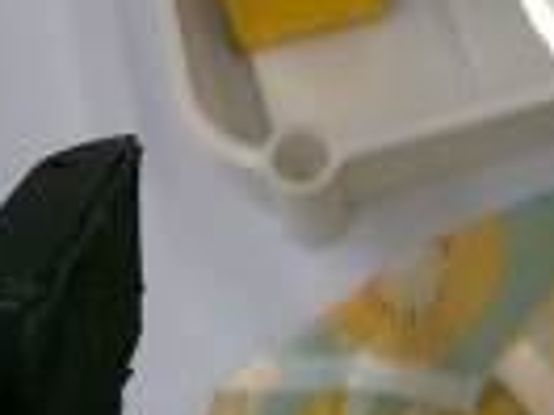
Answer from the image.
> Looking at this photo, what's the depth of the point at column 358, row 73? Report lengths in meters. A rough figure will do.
0.24
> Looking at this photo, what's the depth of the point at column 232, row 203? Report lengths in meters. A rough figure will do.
0.23
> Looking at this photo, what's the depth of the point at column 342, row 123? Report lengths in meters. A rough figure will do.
0.24
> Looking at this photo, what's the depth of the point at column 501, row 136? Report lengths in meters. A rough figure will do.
0.21
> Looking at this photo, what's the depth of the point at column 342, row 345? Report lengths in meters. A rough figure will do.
0.19
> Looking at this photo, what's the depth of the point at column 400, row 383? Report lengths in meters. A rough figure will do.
0.18
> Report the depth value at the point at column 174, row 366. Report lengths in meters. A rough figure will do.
0.22
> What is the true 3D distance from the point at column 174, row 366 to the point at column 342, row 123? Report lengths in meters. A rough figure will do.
0.07
